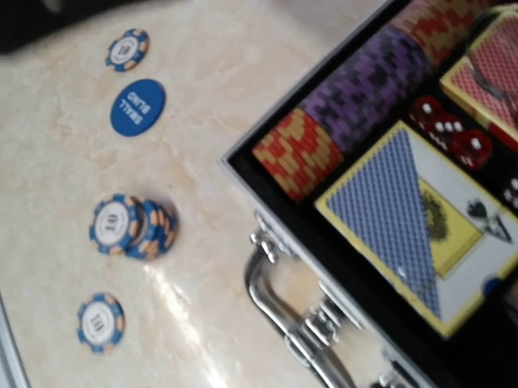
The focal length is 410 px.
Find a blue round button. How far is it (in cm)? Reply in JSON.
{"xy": [139, 104], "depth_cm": 30.5}
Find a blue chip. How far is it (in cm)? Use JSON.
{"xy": [101, 325], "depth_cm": 25.8}
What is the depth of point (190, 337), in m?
0.238
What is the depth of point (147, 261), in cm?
26.4
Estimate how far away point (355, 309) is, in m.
0.180
